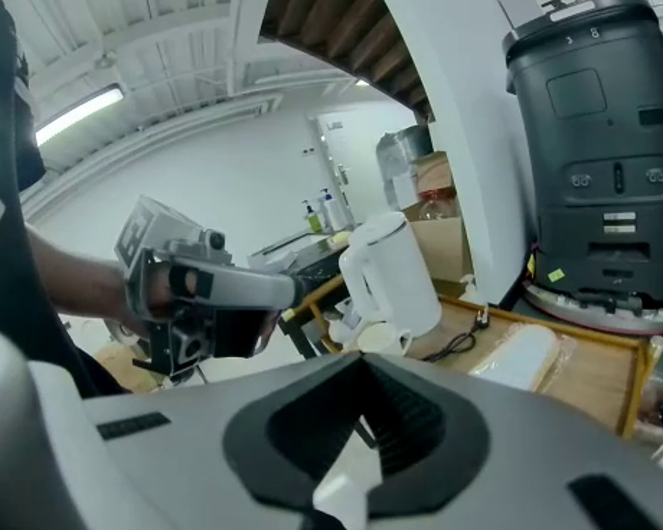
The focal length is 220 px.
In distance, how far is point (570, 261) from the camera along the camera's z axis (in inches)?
18.45

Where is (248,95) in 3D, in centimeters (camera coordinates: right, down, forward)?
(-115.1, -214.7, 233.9)

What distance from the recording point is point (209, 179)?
8.872 feet

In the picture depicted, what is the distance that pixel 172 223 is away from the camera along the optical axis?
0.181 m

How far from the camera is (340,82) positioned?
2748mm

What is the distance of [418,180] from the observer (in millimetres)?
1306

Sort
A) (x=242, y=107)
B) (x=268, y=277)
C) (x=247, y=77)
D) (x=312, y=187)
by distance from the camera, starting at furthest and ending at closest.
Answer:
(x=312, y=187) → (x=242, y=107) → (x=247, y=77) → (x=268, y=277)

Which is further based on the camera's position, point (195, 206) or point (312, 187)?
point (312, 187)

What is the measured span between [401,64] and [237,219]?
2.698 m

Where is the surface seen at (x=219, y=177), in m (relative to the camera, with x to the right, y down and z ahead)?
(-1.545, -1.151, 2.745)

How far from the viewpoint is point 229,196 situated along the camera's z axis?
281.9 centimetres

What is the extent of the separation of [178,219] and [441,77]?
777mm

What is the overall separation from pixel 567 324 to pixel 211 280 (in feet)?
3.245

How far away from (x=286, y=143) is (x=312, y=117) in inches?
24.60

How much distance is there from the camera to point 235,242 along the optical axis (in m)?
2.912

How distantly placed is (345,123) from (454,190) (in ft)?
9.369

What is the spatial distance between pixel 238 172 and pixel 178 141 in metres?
0.969

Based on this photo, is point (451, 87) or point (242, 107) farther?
point (242, 107)

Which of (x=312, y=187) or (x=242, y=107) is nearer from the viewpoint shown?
(x=242, y=107)

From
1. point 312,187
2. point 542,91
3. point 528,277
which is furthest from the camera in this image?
point 312,187

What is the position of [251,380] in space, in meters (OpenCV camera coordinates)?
(-0.033, 0.046, 0.082)

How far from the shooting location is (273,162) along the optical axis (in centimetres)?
295.2

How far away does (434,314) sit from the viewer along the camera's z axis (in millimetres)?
458
